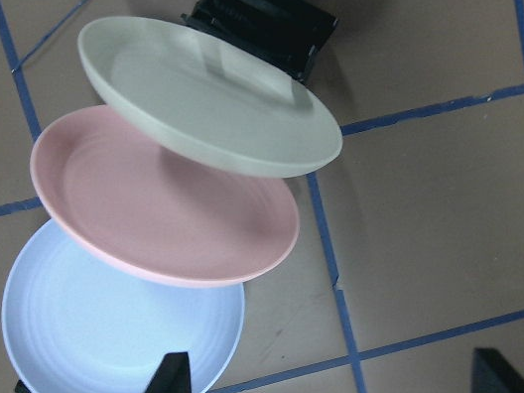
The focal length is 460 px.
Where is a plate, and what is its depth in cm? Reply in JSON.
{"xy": [214, 103], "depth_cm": 36.5}
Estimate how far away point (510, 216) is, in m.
0.483
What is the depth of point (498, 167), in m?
0.473
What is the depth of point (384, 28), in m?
0.441
